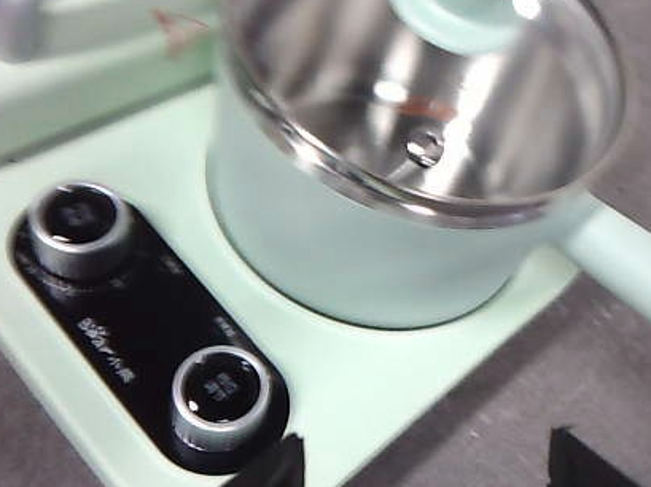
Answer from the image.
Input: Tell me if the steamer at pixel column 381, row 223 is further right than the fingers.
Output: no
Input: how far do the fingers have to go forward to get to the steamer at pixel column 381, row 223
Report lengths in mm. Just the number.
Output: 129
